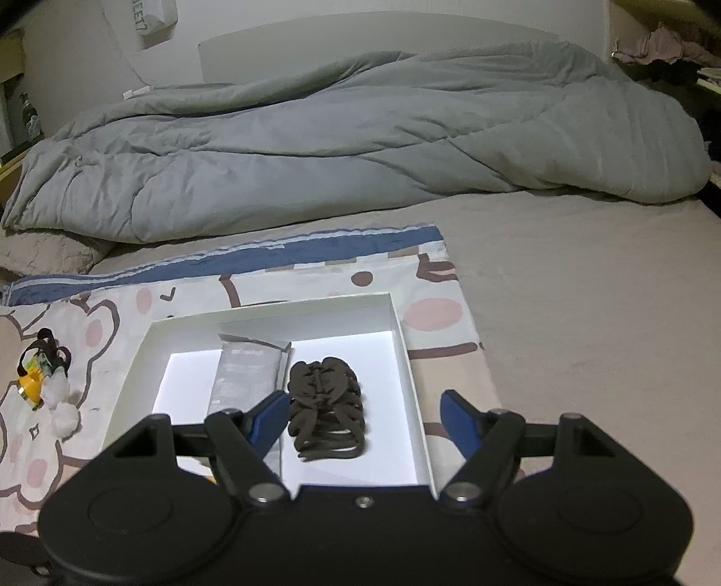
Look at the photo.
(1) What's the range from the camera to pixel [211, 393] (meters)? Format: JSON
Solution: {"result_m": 0.306}
(2) I'd like to know which is nearer the camera: pixel [535, 114] or pixel [514, 61]. Format: JSON
Solution: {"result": "pixel [535, 114]"}
(3) What distance is there between pixel [211, 393] and pixel [95, 192] (meters)? Format: JSON
Solution: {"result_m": 0.537}
(4) Estimate the distance from the camera to pixel [343, 377]. Give it in meters. Format: JSON
Solution: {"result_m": 0.254}
